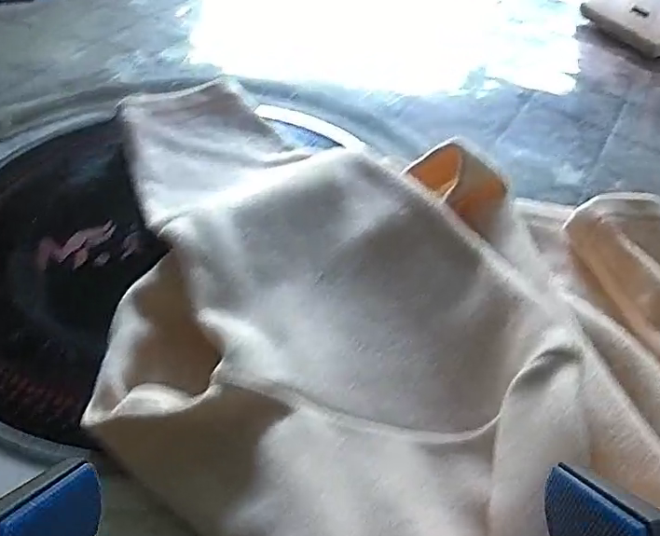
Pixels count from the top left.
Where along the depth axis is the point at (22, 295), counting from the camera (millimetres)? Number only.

268

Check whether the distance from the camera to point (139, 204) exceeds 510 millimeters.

no

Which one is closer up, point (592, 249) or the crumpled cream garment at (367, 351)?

crumpled cream garment at (367, 351)

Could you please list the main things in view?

Cloth garment, dark round object, pale object, blue gripper tips, shiny surface.

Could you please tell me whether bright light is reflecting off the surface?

Yes, there is a bright reflection on the surface.

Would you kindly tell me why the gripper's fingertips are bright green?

The gripper's fingertips are actually blue, not bright green.

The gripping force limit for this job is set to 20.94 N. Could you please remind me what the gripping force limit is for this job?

The gripping force limit for this job is 20.94 N.

